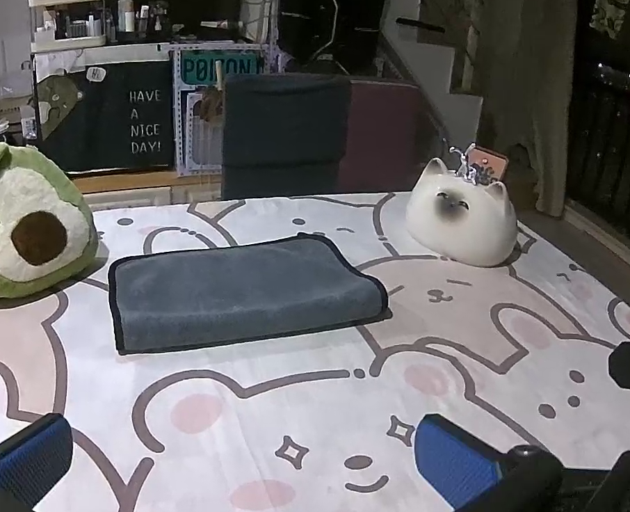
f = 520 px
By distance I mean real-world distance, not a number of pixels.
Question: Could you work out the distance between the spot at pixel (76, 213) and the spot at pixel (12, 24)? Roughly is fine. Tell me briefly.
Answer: Best guess: 215 cm.

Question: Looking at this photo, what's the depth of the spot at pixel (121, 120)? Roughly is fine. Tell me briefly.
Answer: Looks like 213 cm.

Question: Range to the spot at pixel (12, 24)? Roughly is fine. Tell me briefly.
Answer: Depth: 203 cm.

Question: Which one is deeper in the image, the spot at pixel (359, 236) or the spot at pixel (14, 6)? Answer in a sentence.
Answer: My answer is the spot at pixel (14, 6).

